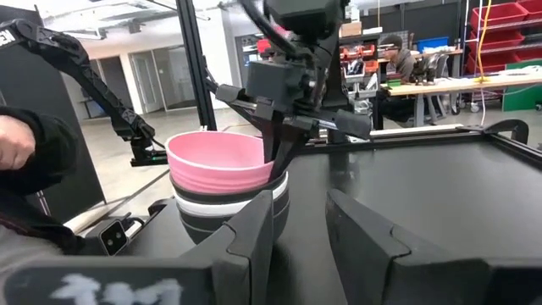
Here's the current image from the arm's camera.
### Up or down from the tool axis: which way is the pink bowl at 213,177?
Down.

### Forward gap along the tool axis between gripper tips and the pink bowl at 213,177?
Roughly 163 millimetres.

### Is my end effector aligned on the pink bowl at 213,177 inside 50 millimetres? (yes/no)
No.

